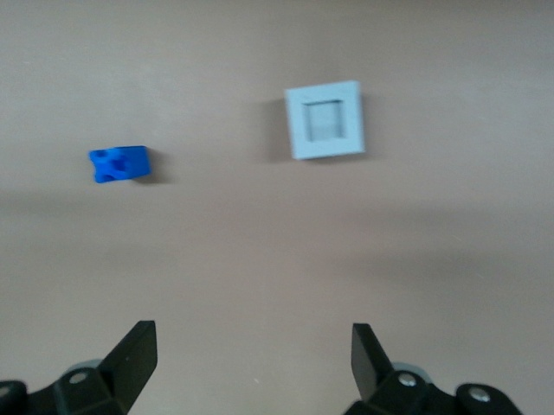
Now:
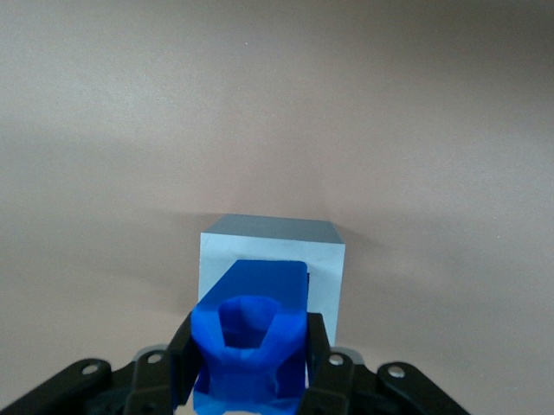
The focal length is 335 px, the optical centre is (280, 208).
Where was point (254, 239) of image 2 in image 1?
[311, 87]
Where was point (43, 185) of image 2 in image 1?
[184, 103]
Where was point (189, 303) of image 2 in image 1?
[275, 154]
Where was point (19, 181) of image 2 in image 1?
[170, 104]
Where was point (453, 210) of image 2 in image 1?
[414, 67]
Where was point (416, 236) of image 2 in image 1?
[396, 87]
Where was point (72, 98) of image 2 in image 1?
[191, 50]
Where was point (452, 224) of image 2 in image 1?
[415, 75]
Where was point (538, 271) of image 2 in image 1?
[470, 93]
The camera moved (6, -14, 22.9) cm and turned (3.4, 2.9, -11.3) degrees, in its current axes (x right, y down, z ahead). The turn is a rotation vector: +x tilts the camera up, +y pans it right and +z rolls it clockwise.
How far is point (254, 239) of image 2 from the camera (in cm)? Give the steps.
Match in image 1: (311, 87)
Lens distortion: small
Without the rotation = (311, 87) rotated by (-3.4, -2.9, 11.3) degrees = (314, 116)
Parallax in y = 116 − 239 = -123 px
Pixels from centre = 116 − 208 = -92 px
Depth = (focal length × move down − pixels from centre × move ahead) / parallax = (335 × (-14) − (-92) × 22.9) / (-123) = (-4690 − (-2106.8)) / (-123) = -2583.2 / (-123) = 21.0 cm
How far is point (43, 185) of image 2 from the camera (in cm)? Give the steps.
Match in image 1: (184, 103)
Lens distortion: small
Without the rotation = (184, 103) rotated by (-3.4, -2.9, 11.3) degrees = (188, 105)
Parallax in x = 188 − 43 = 145 px
Pixels from centre = 188 − 280 = -92 px
Depth = (focal length × move right − pixels from centre × move ahead) / parallax = (335 × 6 − (-92) × 22.9) / 145 = (2010 − (-2106.8)) / 145 = 4116.8 / 145 = 28.4 cm
